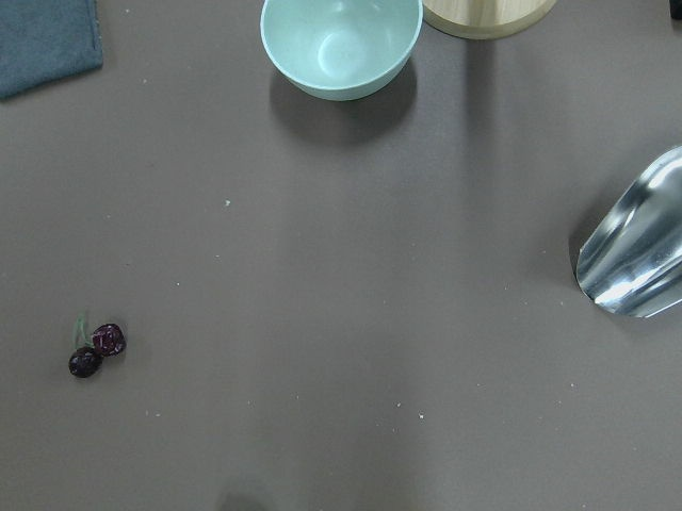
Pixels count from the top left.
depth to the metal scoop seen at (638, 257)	37 cm
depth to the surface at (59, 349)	44 cm
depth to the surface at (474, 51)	45 cm
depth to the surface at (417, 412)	39 cm
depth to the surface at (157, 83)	48 cm
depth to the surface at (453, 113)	44 cm
